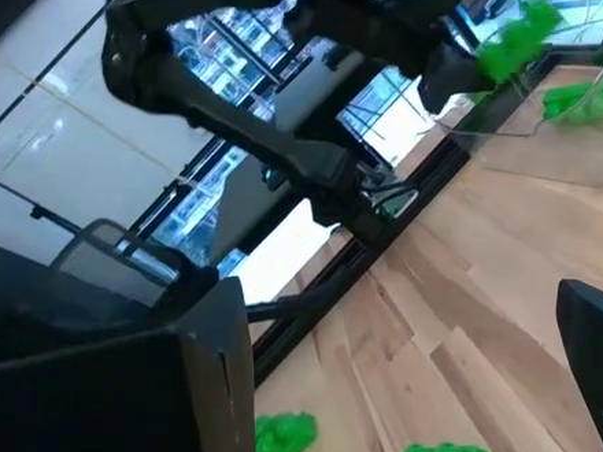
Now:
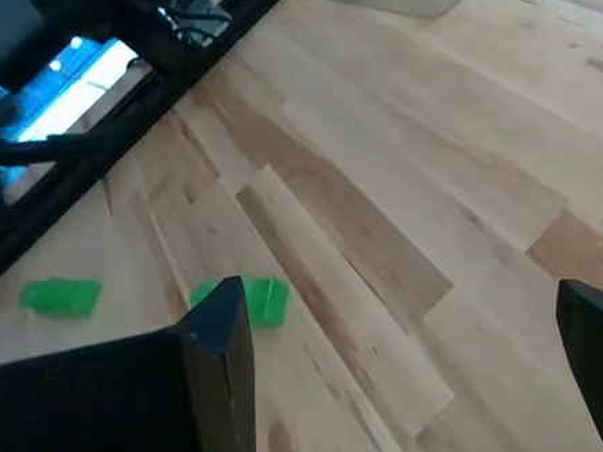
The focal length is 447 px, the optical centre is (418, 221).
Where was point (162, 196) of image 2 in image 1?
[363, 351]
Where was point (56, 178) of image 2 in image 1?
[276, 332]
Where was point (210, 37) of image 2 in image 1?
[400, 209]
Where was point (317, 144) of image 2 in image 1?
[504, 308]
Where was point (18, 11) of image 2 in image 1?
[258, 196]
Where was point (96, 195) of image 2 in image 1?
[308, 345]
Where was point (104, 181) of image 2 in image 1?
[314, 334]
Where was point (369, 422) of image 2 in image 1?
out of view
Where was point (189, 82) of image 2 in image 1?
[382, 247]
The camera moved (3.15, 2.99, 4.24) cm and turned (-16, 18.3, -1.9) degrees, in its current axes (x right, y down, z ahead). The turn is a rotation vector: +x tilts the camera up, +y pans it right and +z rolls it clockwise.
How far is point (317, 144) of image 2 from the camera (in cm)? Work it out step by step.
In image 1: (504, 308)
Lens distortion: small
Corrected for the turn = (504, 308) rotated by (16, -18.3, 1.9) degrees = (358, 181)
Shift in x = 358 - 317 = 41 px
Pixels from centre = 358 - 418 = -60 px
Depth = (focal length * move right - pixels from centre * move ahead) / shift = (447 * 3.15 - (-60) * 4.24) / 41 = (1408.05 - (-254.4)) / 41 = 1662.45 / 41 = 40.5 cm
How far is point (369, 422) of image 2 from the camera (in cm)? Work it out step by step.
In image 1: out of view, so can't triangulate
Depth by eye ~ 26.8 cm
